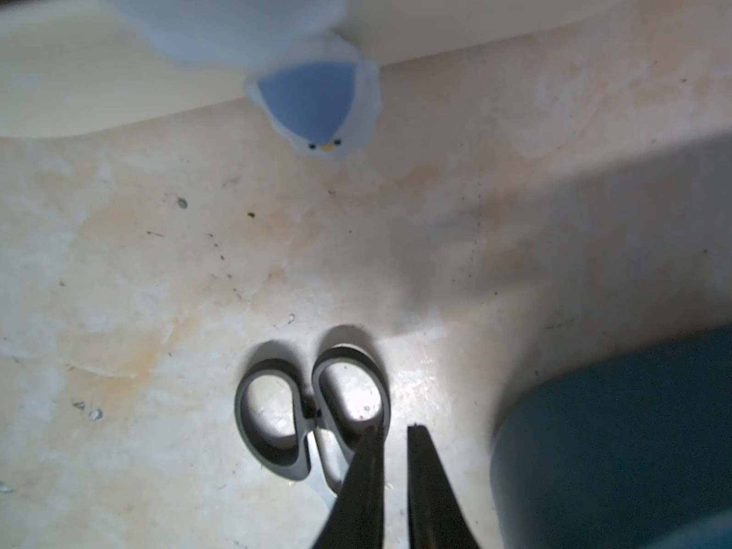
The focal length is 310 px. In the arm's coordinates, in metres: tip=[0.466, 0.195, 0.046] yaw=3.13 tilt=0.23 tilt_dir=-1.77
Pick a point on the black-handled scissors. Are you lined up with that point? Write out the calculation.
Black-handled scissors: pixel (320, 412)
Going straight down, the gripper lands at: (385, 388)
Error right in the image ~ -0.027 m
Error up in the image ~ -0.012 m
Image right, in the arm's axes = (cos(yaw), sin(yaw)) = (cos(3.13), sin(3.13)) = (-1.000, 0.012)
Image up, in the arm's axes = (-sin(yaw), cos(yaw)) = (-0.012, -1.000)
Move = error right * image right + error up * image up = -0.027 * (-1.000, 0.012) + (-0.012) * (-0.012, -1.000) = (0.027, 0.012) m
Goal = tip + move = (0.466, 0.195) + (0.027, 0.012) = (0.493, 0.207) m
Length of the move = sqrt(0.027**2 + 0.012**2) = 0.030 m
Lined up (within 0.02 m)? 0.030 >= 0.02, so no
